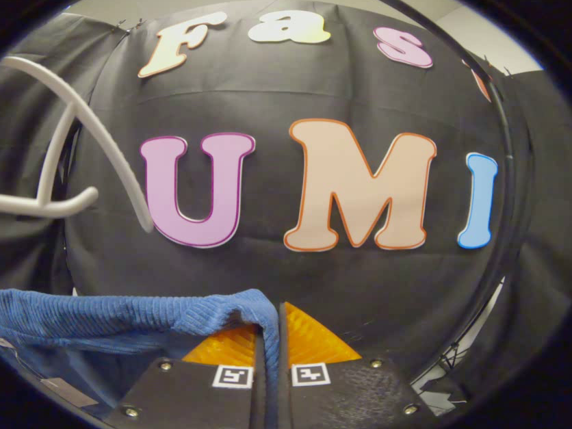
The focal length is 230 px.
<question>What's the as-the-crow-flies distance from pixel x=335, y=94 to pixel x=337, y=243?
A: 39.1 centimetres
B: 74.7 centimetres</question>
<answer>A</answer>
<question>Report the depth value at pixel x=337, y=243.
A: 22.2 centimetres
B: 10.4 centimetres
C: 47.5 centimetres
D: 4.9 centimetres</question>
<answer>C</answer>
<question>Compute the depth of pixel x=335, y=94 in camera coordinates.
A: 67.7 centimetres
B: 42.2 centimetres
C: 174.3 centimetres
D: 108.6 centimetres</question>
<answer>B</answer>
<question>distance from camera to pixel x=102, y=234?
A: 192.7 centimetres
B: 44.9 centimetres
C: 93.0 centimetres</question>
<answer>B</answer>
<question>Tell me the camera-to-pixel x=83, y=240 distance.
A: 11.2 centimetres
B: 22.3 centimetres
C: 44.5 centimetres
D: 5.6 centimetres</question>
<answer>C</answer>
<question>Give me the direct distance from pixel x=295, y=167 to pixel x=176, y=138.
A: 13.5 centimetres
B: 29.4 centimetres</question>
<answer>B</answer>
